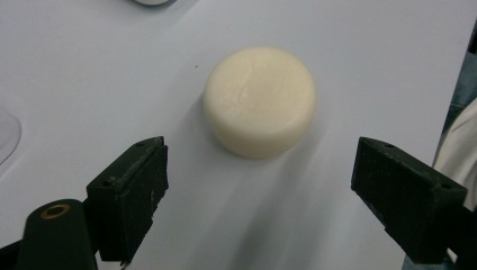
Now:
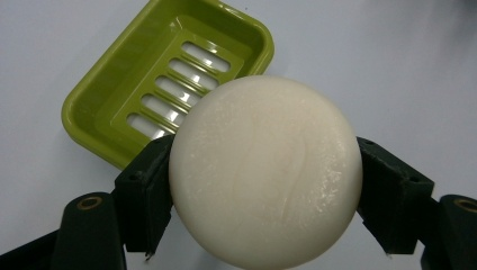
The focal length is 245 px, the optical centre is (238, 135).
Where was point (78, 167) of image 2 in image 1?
[85, 0]
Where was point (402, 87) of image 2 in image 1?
out of view
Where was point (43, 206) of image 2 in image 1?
[55, 20]
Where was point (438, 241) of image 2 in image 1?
on the gripper
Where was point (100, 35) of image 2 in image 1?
out of view
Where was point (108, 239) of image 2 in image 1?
on the gripper
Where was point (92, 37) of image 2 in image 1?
out of view
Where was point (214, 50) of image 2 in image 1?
out of view
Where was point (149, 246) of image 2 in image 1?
on the gripper
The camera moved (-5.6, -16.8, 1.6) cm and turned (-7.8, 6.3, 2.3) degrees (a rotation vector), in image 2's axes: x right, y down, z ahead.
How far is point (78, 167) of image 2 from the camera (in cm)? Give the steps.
Same point in image 1: (85, 0)
Lens distortion: small
Corrected for the turn = (85, 0) rotated by (7.8, -6.3, -2.3) degrees = (20, -54)
Shift in y = -54 - 167 = -221 px
Pixels from centre = -54 - 135 = -189 px
Depth = (focal length * move down - pixels from centre * move ahead) / shift = (245 * (-16.8) - (-189) * 1.6) / (-221) = (-4116 - (-302.4)) / (-221) = -3813.6 / (-221) = 17.3 cm
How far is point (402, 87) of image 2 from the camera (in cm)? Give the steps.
Same point in image 1: out of view, so can't triangulate
Depth ~ 20.7 cm
